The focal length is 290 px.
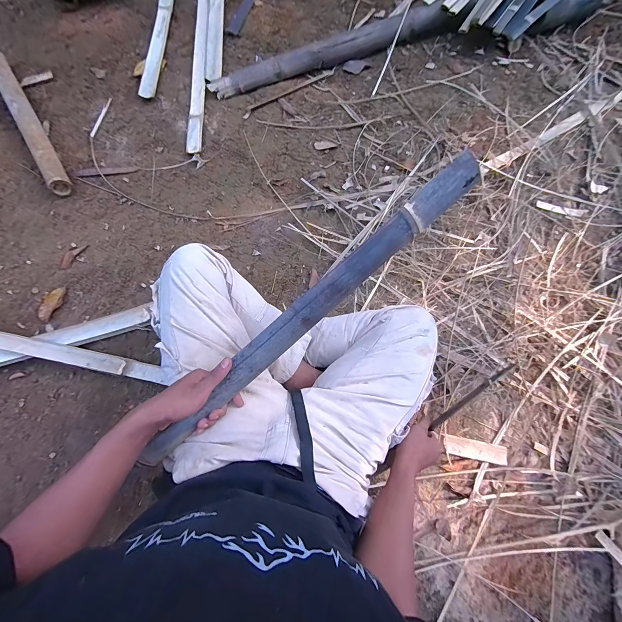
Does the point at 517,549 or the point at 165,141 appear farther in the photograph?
the point at 165,141

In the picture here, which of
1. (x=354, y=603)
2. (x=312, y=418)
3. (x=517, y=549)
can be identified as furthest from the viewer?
(x=517, y=549)

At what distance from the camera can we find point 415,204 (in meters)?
0.43

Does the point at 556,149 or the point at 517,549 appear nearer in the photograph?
the point at 517,549

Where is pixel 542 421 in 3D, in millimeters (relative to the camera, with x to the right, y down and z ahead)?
(571, 272, 707)

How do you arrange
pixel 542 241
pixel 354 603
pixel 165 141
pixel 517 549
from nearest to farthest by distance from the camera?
pixel 354 603
pixel 517 549
pixel 542 241
pixel 165 141

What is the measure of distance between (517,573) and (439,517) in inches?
8.34

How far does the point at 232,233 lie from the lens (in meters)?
0.83

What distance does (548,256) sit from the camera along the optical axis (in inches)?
31.09

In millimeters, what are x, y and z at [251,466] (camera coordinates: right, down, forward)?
(-83, 216, 400)

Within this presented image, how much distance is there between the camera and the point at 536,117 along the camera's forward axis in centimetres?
89.9

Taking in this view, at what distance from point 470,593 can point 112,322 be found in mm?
1061

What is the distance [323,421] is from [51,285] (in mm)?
842

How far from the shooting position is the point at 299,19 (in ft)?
3.37

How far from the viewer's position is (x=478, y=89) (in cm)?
93.7

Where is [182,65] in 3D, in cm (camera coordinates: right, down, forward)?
(-43.7, -83.6, 97.6)

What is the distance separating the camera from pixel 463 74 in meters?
0.95

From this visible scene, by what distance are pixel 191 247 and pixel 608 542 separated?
3.517 ft

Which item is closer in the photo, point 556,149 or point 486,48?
point 556,149

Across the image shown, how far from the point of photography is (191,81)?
37.47 inches

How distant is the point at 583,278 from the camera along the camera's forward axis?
771mm

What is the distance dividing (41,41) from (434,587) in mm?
2057

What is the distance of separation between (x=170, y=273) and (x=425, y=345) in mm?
516
